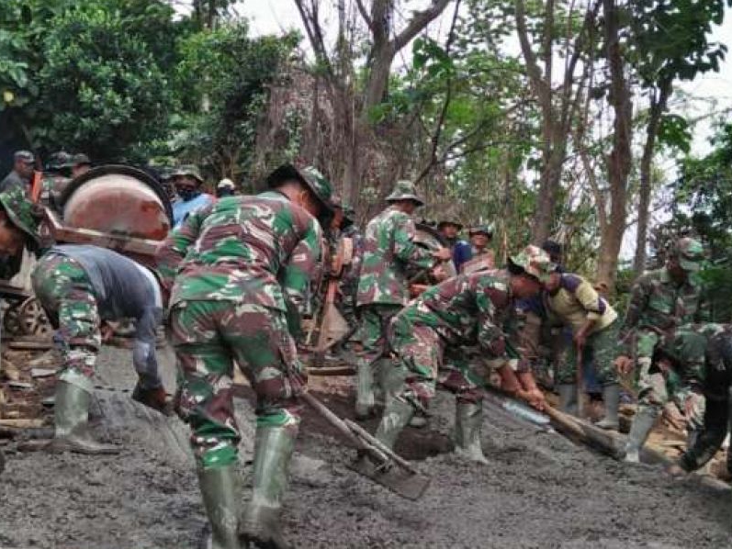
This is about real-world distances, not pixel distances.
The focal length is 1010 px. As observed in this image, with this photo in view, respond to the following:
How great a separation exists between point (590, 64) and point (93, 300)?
18.4 ft

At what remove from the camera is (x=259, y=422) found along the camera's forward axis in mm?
4207

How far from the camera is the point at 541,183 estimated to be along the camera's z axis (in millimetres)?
9683

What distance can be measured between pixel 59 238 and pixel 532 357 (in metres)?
5.14

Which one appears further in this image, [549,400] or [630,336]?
[549,400]

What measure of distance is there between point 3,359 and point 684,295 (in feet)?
18.1

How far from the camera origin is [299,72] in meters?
15.0

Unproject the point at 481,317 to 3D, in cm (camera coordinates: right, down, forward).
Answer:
(78, 29, 685)

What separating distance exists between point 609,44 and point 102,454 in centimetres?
617

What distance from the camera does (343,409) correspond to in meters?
8.32

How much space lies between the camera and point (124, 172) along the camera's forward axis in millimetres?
7201

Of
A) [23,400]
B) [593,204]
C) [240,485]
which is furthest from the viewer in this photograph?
[593,204]

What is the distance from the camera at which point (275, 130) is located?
1484cm

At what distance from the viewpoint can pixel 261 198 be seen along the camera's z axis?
4.38m

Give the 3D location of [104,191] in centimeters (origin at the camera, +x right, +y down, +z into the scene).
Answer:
(-183, -58, 707)

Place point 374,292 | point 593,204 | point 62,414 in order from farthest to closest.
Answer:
1. point 593,204
2. point 374,292
3. point 62,414

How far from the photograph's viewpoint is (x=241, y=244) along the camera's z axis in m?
4.25

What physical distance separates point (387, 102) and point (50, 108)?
497cm

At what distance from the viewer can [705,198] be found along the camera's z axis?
1254cm

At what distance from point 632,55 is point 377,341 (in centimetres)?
371

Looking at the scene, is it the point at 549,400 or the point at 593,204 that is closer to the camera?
the point at 549,400

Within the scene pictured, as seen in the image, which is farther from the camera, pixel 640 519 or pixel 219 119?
pixel 219 119

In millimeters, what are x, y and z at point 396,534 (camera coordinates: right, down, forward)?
(136, 1173, 4558)
